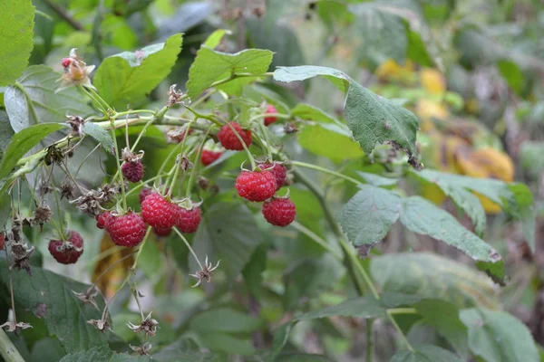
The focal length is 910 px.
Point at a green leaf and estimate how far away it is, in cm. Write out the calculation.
Location: (364, 112)
Edges: (279, 67), (421, 165)
Size in pixels = √((421 − 279)² + (165 − 67)²) = 173 px
True size ≈ 6.9 cm
Depth = focal length × true size ÷ size in pixels = 910 × 6.9 ÷ 173 = 36.3 cm
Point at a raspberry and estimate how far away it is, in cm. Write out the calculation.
Location: (256, 185)
Edges: (234, 185), (276, 185)
Size in pixels = 276 − 234 = 42 px
True size ≈ 1.7 cm
Depth = focal length × true size ÷ size in pixels = 910 × 1.7 ÷ 42 = 36.8 cm
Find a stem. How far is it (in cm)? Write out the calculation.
Location: (326, 171)
Edges: (291, 161), (363, 183)
Size in pixels = √((363 − 291)² + (183 − 161)²) = 75 px
True size ≈ 3.6 cm
Depth = focal length × true size ÷ size in pixels = 910 × 3.6 ÷ 75 = 43.7 cm
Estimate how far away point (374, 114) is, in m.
0.369
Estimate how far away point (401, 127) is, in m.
0.377
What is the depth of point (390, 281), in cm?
57.8
